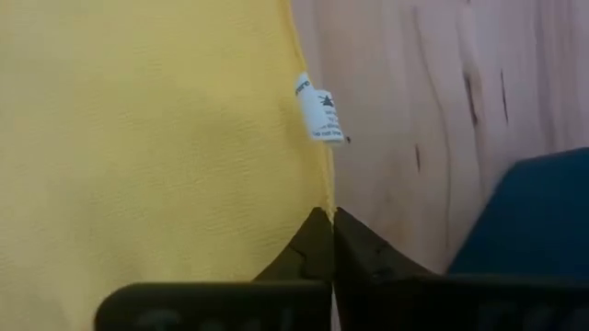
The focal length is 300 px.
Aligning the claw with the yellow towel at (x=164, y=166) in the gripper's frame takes 6.4 centimeters to the left and 1.3 centimeters up.
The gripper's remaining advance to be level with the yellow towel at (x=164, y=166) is 1.7 centimeters.
